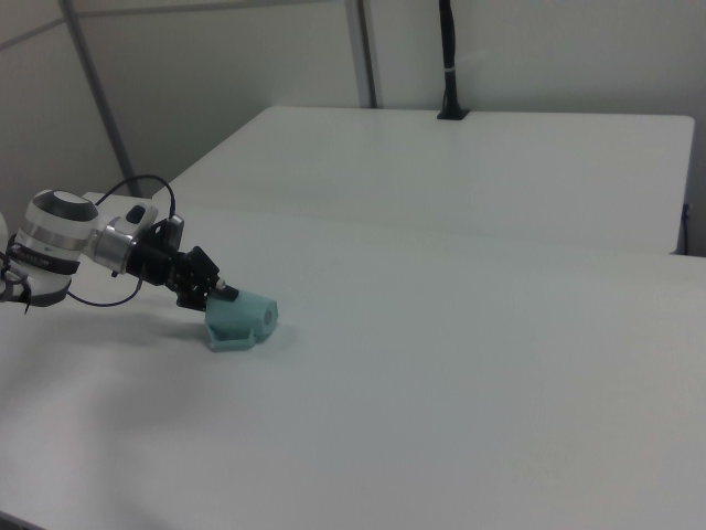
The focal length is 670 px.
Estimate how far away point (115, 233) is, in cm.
110.5
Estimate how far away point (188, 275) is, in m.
1.120
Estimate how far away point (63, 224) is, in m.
1.014
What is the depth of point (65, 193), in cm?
106.7
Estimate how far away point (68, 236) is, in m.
1.023
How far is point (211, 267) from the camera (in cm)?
112.5
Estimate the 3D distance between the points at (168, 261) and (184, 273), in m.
0.034
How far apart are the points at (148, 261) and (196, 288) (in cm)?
9.2
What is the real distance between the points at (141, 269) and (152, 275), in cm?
2.1
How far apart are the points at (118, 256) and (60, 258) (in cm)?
9.9
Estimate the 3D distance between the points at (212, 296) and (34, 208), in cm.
30.7
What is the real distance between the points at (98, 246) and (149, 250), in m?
0.081
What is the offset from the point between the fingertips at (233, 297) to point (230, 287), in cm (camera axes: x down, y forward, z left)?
-1.7, -0.9, 0.4
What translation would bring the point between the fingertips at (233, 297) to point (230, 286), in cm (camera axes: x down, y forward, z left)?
-1.9, -1.0, 0.4
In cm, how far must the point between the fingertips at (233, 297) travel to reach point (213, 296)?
3.3
